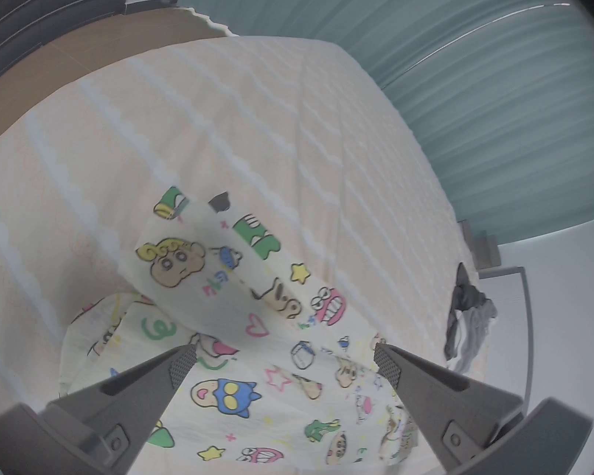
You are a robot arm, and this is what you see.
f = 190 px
point [410, 178] depth from viewpoint: 585 mm
point [328, 88] depth value: 421 mm
estimated depth of point [237, 107]: 227 mm
more distant of point [343, 83] / point [457, 229]: point [457, 229]
